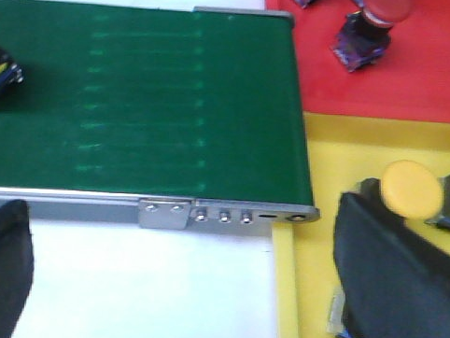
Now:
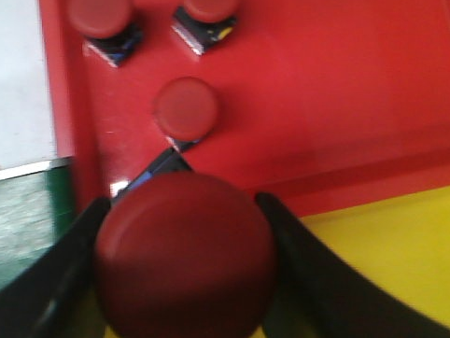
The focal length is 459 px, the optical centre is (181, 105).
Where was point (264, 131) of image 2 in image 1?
[416, 77]
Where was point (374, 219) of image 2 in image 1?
out of view
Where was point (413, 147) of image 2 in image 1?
out of view
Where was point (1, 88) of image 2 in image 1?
[213, 3]
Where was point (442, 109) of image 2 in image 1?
out of view
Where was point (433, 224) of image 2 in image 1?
out of view
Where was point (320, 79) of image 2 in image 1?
out of view
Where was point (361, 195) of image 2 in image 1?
out of view
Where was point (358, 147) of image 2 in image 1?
out of view
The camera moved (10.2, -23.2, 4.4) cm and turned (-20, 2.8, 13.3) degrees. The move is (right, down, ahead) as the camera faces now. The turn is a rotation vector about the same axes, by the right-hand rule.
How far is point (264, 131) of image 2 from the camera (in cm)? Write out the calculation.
Same point in image 1: (416, 77)
Lens distortion: small
With the camera's turn undone = (416, 77) rotated by (20, -2.8, -13.3) degrees = (379, -148)
Disparity in y = -148 - 131 = -279 px
Pixels from centre = -148 - 105 = -253 px
Depth = (focal length * move down - pixels from centre * move ahead) / disparity = (459 * (-23.2) - (-253) * 4.4) / (-279) = (-10648.8 - (-1113.2)) / (-279) = -9535.6 / (-279) = 34.2 cm
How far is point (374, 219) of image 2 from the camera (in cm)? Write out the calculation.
Same point in image 1: out of view, so can't triangulate
Depth ≈ 33.5 cm
